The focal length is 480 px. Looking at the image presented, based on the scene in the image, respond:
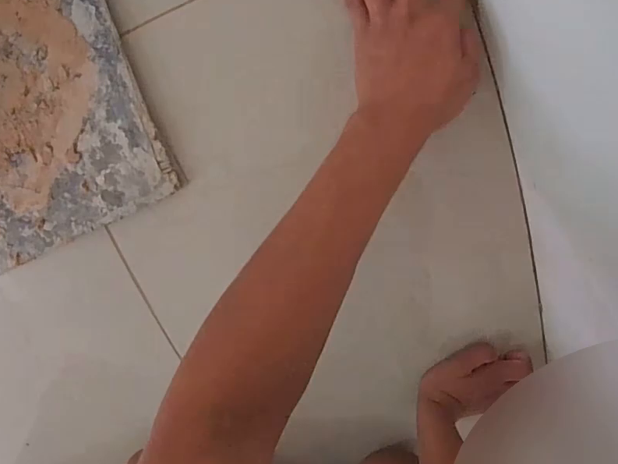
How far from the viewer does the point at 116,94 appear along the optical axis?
386 mm

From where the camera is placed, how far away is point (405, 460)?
0.490 m

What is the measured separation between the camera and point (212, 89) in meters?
0.405

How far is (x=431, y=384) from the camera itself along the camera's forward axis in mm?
481

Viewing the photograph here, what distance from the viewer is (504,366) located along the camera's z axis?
1.536 feet

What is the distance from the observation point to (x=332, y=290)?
0.320 metres

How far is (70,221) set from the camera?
1.425ft

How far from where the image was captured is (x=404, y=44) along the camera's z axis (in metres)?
0.319

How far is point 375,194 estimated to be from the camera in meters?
0.318
